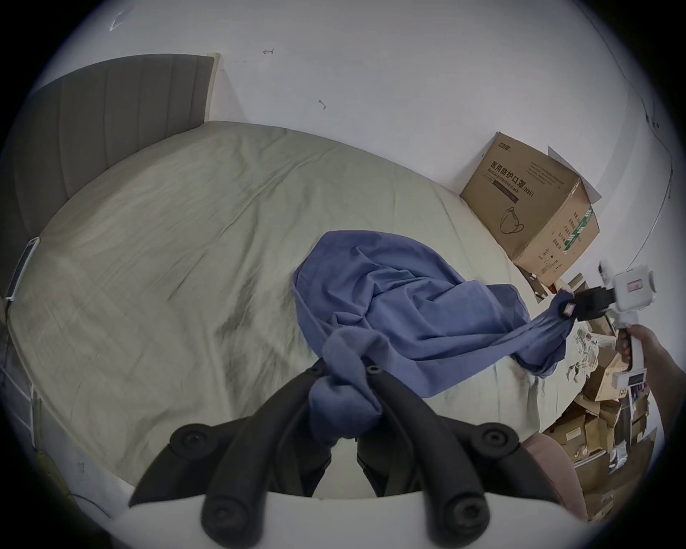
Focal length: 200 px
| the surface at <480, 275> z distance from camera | 433 millimeters |
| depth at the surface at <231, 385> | 143 millimeters |
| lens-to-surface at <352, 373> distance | 85 millimeters |
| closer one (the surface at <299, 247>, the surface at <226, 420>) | The surface at <226, 420> |
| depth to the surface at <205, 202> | 277 millimeters |
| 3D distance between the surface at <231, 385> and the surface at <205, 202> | 288 millimeters |
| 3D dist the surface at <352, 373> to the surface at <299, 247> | 221 millimeters |
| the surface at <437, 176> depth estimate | 1001 millimeters |
